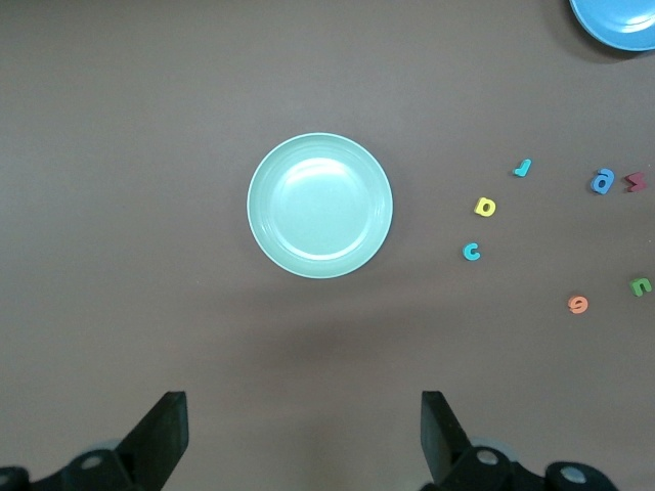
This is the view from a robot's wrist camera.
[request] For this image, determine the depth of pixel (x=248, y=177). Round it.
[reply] around 56 cm
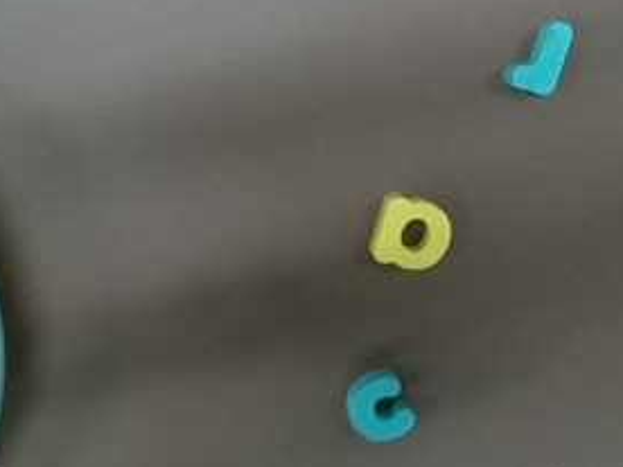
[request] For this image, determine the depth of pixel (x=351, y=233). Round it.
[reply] around 30 cm
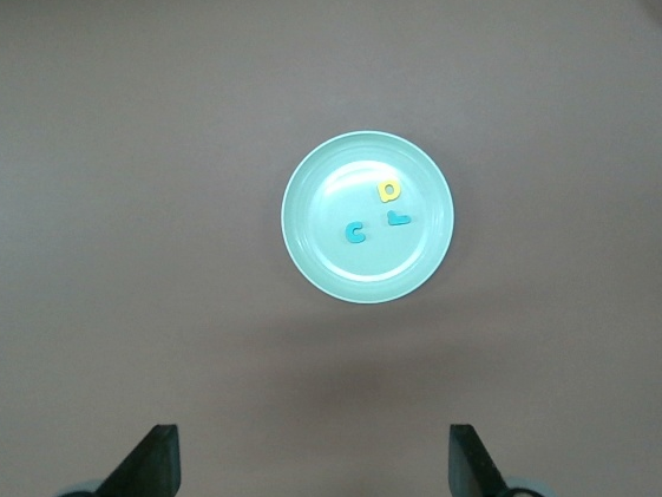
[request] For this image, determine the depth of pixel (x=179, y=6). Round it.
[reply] around 55 cm
